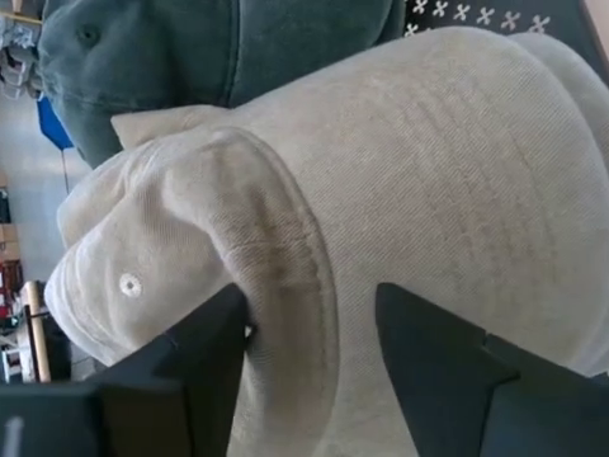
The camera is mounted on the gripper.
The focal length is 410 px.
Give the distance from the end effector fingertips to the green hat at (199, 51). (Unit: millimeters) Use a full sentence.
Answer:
Distance from the claw tips to the green hat at (199, 51) is estimated at 151 mm.
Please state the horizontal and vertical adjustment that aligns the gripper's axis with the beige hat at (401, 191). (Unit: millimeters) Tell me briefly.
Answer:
Go 22 mm to the right and 29 mm up.
